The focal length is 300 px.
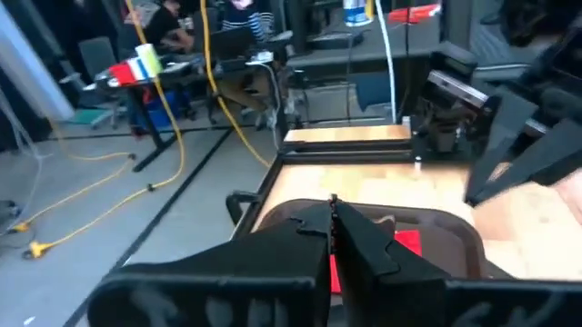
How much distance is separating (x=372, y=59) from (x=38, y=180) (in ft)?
10.175

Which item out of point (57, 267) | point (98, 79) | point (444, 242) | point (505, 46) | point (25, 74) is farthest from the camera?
point (25, 74)

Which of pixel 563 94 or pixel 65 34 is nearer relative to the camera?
pixel 563 94

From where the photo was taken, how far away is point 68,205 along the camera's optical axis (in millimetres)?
2182

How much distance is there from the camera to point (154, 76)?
1.888m

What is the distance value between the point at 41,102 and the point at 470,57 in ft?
14.150

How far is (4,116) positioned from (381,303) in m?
4.203

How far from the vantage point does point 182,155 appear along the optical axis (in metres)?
2.502

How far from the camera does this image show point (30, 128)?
318.9cm

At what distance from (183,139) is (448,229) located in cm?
266.7

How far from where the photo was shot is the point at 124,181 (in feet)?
7.657

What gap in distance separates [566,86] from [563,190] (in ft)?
1.338

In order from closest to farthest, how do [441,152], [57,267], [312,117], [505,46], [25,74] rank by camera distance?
1. [441,152]
2. [505,46]
3. [57,267]
4. [312,117]
5. [25,74]

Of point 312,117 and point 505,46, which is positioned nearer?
point 505,46

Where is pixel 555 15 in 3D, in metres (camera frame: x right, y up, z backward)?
(0.174, 0.100, -0.194)

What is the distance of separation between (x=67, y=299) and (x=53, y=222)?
0.834 metres

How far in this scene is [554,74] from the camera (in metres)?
0.197

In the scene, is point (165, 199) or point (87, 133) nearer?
point (165, 199)

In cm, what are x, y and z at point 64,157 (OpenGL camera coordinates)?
(-229.6, 8.5, -291.3)

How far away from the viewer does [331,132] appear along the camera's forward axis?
776 mm

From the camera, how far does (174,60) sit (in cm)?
199.6

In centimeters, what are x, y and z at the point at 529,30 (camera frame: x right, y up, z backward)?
(16.8, 9.7, -20.7)

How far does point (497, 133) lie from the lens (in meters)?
0.202
